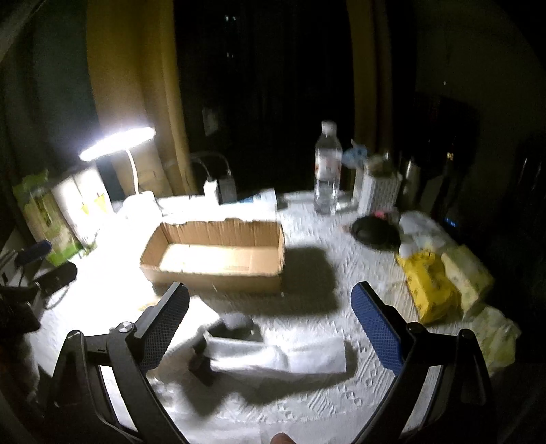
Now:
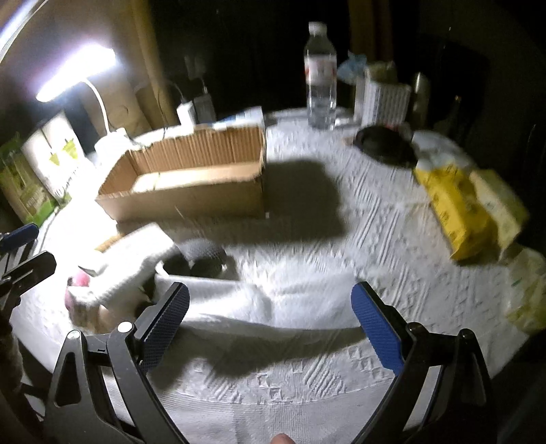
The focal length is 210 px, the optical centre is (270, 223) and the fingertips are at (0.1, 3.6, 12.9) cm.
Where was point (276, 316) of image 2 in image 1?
[291, 365]
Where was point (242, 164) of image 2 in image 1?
[262, 249]
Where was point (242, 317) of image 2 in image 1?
[270, 366]
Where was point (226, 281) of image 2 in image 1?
[256, 343]
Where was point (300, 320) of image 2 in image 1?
[306, 368]
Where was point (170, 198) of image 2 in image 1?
[209, 279]
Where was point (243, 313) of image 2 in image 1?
[270, 363]
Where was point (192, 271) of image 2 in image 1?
[230, 334]
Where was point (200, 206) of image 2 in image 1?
[233, 286]
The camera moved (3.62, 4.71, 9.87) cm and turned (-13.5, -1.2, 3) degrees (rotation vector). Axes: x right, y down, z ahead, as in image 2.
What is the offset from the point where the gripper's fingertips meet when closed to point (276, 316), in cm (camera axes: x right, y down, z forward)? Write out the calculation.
Match in image 1: (291, 365)
Lens distortion: too large to triangulate
Depth ≈ 16.9 cm
Right of the camera ≈ 0.5 cm
Down from the camera ≈ 8.0 cm
Offset = (right, down, depth) - fingertips = (0.5, 8.0, 16.9) - (0.1, 3.6, 12.9) = (0.4, 4.4, 4.0) cm
Between the fingers? no
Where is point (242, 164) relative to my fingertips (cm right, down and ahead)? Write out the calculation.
Match in image 1: (262, 249)
Lens distortion: small
With the camera's turn undone = (262, 249) rotated by (13.5, 1.2, -3) degrees = (266, 200)
Disparity in y = 200 - 164 = 36 px
Pixels from centre = 200 - 223 = -23 px
Depth = (focal length * move down - pixels from centre * move ahead) / disparity = (210 * 4.71 - (-23) * 9.87) / 36 = (989.1 - (-227.01)) / 36 = 1216.11 / 36 = 33.8 cm
Right of the camera ≈ -4.6 cm
Down from the camera ≈ -9.8 cm
Offset = (right, down, depth) - fingertips = (-4.6, -9.8, 33.8) - (0.1, 3.6, 12.9) = (-4.7, -13.4, 20.9) cm
Between the fingers? no
